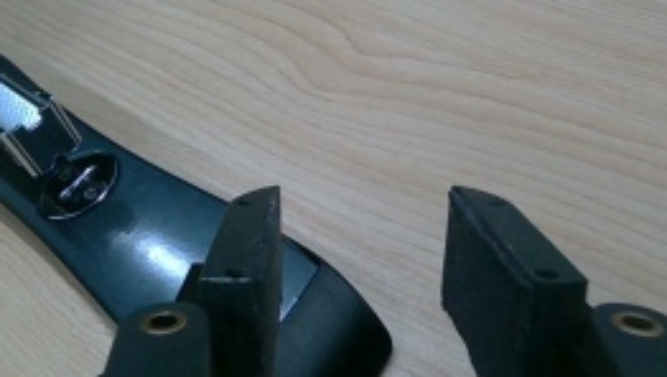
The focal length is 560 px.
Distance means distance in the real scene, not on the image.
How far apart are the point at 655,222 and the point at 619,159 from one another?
0.025m

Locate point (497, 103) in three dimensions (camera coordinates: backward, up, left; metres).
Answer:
(-0.198, 0.030, -0.058)

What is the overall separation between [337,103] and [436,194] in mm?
55

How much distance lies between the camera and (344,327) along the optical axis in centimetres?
13.9

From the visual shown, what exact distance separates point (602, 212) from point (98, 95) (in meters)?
0.193

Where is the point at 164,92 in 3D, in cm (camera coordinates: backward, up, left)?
(-22.2, 3.9, 6.8)

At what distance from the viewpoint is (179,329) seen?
0.067m

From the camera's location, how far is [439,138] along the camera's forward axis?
0.191 meters

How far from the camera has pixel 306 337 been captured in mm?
137

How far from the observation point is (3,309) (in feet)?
0.549

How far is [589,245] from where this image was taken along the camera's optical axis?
0.160 meters

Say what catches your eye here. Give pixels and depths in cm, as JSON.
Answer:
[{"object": "stapler", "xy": [123, 227], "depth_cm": 16.4}]

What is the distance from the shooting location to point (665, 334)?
0.219ft

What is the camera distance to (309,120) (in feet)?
0.667

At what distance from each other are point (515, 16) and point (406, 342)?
0.478 ft

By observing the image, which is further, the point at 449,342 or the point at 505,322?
the point at 449,342

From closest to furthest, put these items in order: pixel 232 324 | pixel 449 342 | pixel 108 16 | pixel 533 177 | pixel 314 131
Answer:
pixel 232 324, pixel 449 342, pixel 533 177, pixel 314 131, pixel 108 16
